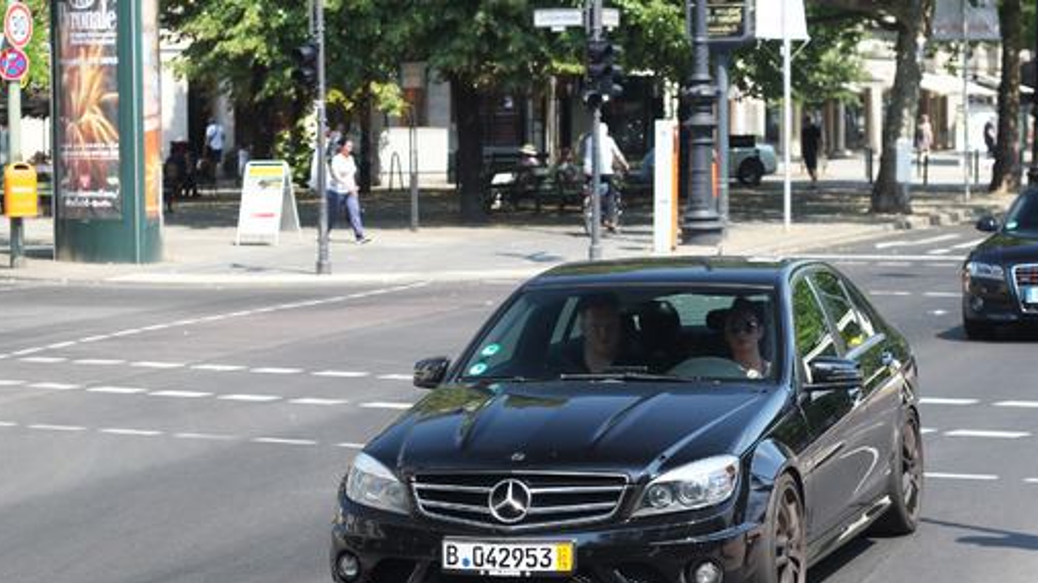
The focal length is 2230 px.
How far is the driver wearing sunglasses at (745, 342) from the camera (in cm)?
956.2
